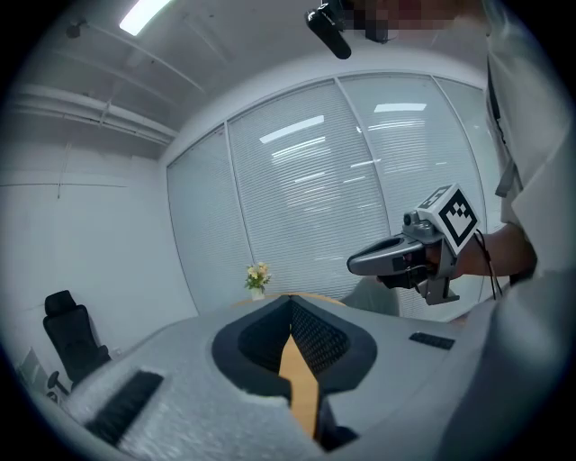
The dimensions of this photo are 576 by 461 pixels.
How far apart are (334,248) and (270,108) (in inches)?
52.95

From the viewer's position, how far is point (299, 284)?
1051 mm

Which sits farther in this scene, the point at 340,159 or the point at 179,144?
the point at 179,144

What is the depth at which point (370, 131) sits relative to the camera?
31.53 inches

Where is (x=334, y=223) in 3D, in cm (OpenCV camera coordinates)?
(32.3, -4.7, 94.4)

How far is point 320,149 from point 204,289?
72.44 inches

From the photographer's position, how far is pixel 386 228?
2.770 feet

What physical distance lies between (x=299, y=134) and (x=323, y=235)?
81.8 centimetres

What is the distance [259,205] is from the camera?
108.6 cm

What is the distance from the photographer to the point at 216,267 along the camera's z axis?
127.1cm

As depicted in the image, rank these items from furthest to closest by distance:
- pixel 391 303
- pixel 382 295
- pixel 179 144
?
pixel 179 144, pixel 382 295, pixel 391 303

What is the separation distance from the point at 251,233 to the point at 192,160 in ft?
3.791

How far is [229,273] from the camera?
122.9 centimetres

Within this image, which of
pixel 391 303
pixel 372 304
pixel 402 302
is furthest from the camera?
pixel 402 302

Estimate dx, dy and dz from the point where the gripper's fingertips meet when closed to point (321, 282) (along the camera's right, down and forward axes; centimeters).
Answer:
(24.4, 35.0, 89.0)

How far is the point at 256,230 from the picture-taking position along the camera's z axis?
1114mm

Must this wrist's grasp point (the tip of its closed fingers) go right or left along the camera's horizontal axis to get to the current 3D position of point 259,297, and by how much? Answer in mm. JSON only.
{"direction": "left", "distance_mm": 174}

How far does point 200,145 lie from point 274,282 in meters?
1.653

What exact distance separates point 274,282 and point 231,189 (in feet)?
2.961

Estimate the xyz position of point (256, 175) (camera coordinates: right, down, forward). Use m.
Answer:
(-0.269, -0.461, 1.071)

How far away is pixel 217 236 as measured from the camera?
48.43 inches

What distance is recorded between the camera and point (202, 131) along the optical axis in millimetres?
1194

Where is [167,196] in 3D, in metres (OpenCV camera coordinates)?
(-1.611, -0.447, 1.424)

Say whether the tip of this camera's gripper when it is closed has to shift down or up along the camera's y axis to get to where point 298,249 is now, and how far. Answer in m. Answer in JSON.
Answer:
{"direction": "down", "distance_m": 0.097}

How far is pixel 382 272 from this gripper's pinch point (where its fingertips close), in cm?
12.4

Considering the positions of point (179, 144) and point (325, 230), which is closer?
point (325, 230)

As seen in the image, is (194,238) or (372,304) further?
(194,238)
